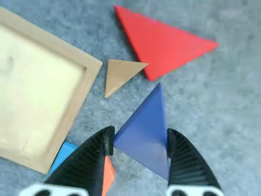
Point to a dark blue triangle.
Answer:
[147,135]

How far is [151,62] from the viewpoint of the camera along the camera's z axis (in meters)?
0.159

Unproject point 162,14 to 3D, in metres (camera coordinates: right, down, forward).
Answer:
(0.023, -0.070, 0.155)

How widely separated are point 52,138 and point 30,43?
85 mm

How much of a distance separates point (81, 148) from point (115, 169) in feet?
0.340

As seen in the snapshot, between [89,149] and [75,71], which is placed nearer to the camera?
[89,149]

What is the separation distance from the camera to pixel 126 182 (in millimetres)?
194

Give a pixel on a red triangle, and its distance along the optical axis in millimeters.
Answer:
[163,43], 157 millimeters

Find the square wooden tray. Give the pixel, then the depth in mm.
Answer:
(88, 67), 154 mm

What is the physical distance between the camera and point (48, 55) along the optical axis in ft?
0.505

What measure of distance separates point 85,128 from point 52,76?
0.056 metres

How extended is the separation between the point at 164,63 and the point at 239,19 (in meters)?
0.076

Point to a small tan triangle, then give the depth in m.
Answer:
(120, 73), 0.157 m

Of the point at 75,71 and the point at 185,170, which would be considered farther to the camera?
the point at 75,71

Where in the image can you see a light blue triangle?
(61,157)

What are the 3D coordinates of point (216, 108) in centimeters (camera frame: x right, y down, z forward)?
(8.0, 1.1, 18.1)

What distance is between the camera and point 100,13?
152 millimetres

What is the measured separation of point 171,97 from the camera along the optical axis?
0.175 metres

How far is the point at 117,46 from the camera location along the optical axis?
16.0 cm

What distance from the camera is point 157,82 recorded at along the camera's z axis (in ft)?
0.559

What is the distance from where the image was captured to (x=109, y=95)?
0.168 m

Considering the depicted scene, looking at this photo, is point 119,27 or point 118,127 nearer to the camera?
point 119,27
